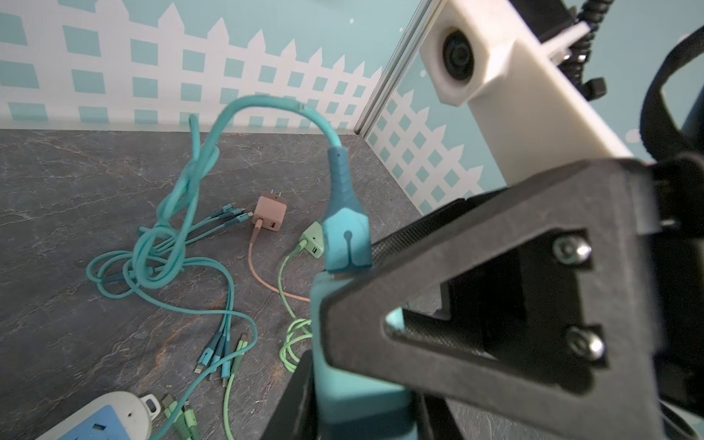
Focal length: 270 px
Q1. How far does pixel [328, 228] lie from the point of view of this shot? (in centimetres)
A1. approximately 8.4 cm

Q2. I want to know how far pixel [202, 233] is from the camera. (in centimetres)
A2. approximately 36.1 cm

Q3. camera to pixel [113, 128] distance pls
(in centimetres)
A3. approximately 41.3 cm

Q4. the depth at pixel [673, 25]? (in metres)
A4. approximately 0.344 m

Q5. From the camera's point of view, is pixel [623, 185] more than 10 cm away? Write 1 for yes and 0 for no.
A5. 0

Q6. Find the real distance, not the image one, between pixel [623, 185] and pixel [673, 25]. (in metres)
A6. approximately 0.530 m

